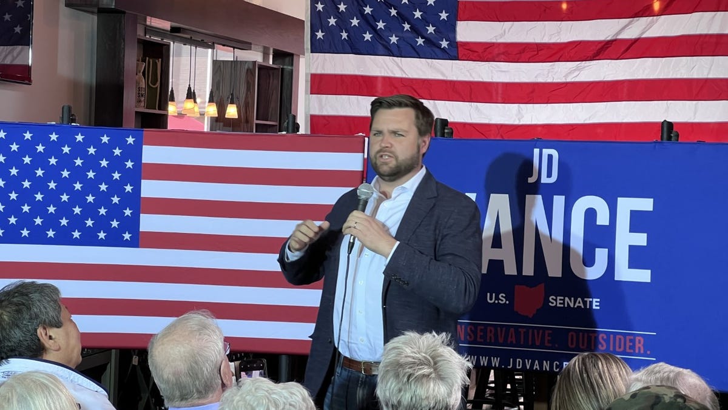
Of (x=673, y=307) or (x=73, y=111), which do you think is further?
(x=73, y=111)

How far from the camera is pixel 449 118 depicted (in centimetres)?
566

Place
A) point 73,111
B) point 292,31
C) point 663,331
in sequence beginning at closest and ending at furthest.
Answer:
1. point 663,331
2. point 73,111
3. point 292,31

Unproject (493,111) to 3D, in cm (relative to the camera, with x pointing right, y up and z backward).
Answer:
(84, 61, -563)

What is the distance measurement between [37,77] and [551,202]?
5.39m

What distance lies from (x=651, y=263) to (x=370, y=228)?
1.66 metres

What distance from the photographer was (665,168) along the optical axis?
12.2 ft

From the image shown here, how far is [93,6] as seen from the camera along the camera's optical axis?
7906 mm

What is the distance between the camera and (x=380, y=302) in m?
2.75

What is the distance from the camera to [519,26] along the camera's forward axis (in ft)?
18.5

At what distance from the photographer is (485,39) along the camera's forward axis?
5707 millimetres

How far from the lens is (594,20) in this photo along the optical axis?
5.62 metres

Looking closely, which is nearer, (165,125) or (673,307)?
(673,307)

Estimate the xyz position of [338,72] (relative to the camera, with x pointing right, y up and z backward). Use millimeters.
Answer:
(-165, 869, -5711)

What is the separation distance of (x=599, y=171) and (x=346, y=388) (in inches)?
64.9

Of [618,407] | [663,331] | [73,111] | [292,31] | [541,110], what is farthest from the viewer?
[292,31]

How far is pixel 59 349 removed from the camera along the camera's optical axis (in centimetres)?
246

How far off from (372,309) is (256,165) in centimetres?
150

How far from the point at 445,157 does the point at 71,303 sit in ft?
6.09

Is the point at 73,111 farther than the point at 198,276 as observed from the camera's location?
Yes

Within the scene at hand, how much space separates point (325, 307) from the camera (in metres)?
2.89

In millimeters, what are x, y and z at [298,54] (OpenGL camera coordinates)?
(-901, 2064, -11930)

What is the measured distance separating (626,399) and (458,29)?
4702mm
